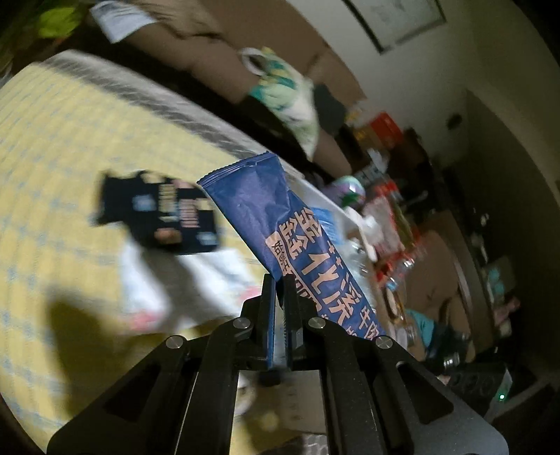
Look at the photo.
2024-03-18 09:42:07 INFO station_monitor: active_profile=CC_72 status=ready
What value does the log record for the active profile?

CC_72

Please tell me the depth of point <438, 191> as seen from the camera. Reply in plain English.

Around 247.0 cm.

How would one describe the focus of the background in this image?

The background is noticeably blurred and out of focus.

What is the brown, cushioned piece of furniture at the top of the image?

A sofa.

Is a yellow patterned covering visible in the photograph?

Yes, it is visible.

